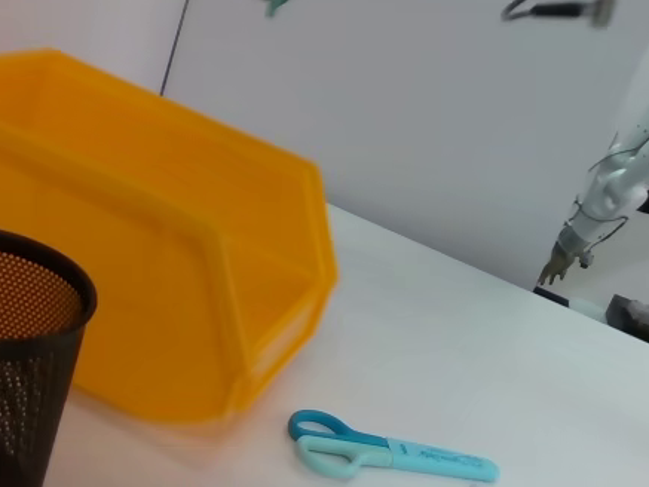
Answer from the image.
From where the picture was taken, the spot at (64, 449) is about 41.6 cm away.
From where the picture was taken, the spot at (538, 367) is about 66.0 cm away.
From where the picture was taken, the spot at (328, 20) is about 82.2 cm away.
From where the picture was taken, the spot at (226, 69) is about 86.2 cm away.
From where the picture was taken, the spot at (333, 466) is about 46.2 cm away.
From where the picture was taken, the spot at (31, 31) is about 63.7 cm away.
